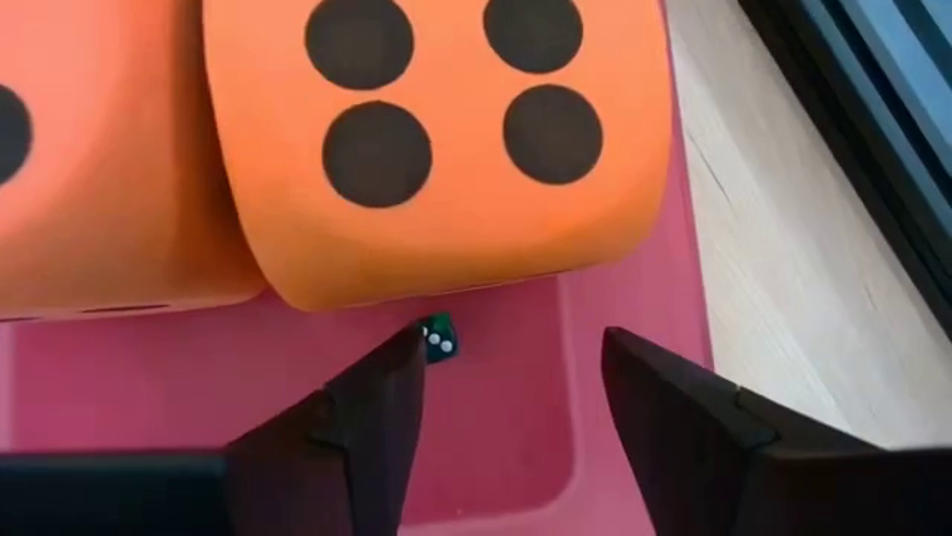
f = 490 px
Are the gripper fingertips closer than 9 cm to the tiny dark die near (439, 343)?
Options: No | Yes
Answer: Yes
